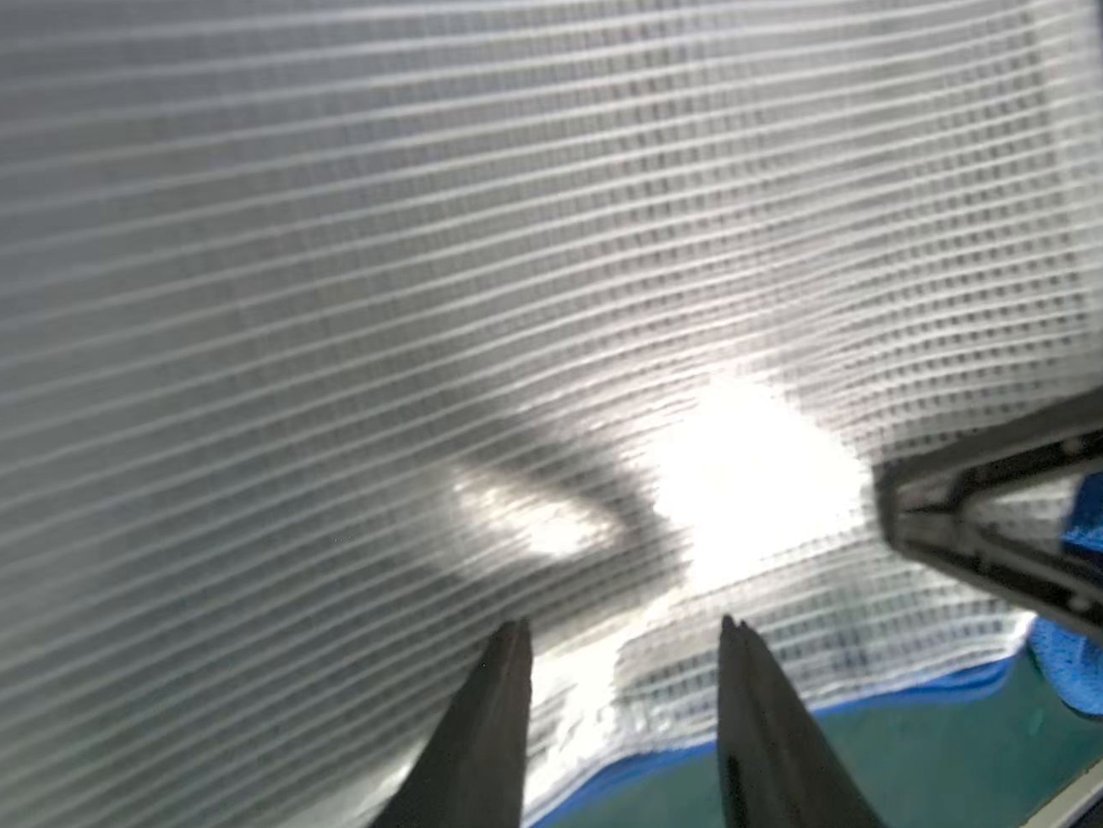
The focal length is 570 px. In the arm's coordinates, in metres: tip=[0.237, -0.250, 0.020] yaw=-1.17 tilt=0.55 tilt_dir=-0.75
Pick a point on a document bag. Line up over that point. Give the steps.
Document bag: pixel (442, 199)
Going straight down, the gripper lands at: (606, 623)
Offset right in the image ≈ -0.023 m
Offset up in the image ≈ 0.072 m
Image right, in the arm's axes = (cos(yaw), sin(yaw)) = (cos(-1.17), sin(-1.17)) = (0.390, -0.921)
Image up, in the arm's axes = (-sin(yaw), cos(yaw)) = (0.921, 0.390)
Move = offset right × image right + offset up × image up = -0.023 × (0.390, -0.921) + 0.072 × (0.921, 0.390) = (0.057, 0.049) m
Goal = tip + move = (0.237, -0.250) + (0.057, 0.049) = (0.294, -0.201) m
Distance to move = √(0.057² + 0.049²) = 0.075 m
Lined up to begin with (within 0.02 m)? 0.075 ≥ 0.02, so no
